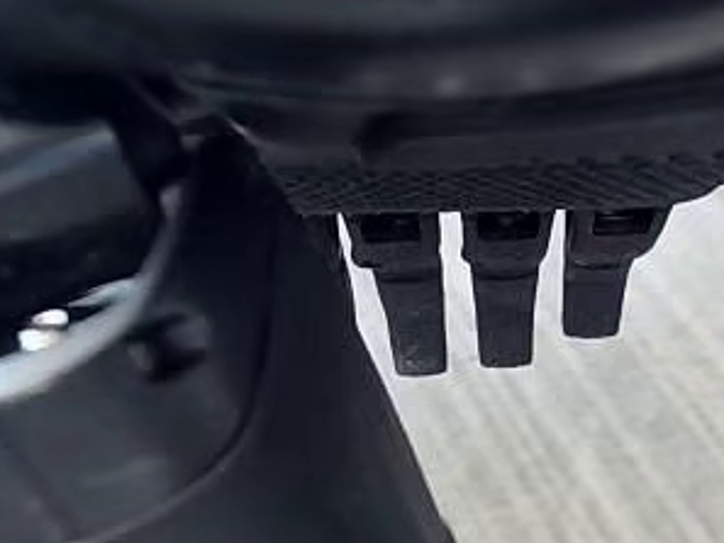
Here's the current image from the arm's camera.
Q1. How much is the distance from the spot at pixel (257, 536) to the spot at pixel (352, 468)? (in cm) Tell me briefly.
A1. 1.1 centimeters or so.

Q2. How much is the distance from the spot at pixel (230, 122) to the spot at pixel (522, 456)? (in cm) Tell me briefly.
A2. 65.1 centimeters or so.

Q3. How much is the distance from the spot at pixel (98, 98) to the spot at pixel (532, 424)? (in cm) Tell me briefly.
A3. 65.9 centimeters or so.

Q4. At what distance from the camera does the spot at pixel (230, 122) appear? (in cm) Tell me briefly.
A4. Roughly 6.3 centimeters from the viewpoint.

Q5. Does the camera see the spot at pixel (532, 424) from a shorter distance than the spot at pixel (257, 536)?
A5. No

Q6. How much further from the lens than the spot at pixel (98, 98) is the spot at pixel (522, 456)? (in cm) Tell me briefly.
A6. The gap is 61.1 centimeters.

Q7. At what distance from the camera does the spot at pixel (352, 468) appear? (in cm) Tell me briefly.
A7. Estimated at 6.8 centimeters.

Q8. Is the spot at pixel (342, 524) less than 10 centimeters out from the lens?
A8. Yes

